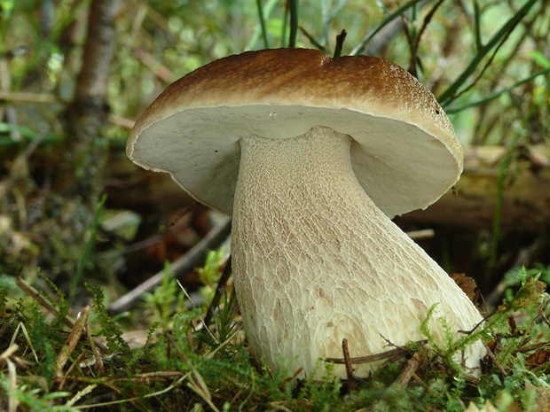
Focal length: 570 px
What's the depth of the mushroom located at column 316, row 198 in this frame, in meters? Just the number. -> 0.208
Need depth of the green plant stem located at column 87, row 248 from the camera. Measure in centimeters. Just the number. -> 22.2
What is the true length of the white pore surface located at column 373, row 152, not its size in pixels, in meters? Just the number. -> 0.128
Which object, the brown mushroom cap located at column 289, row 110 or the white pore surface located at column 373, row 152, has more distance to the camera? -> white pore surface
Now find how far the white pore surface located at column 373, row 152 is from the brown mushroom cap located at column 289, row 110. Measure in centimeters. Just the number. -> 5.7
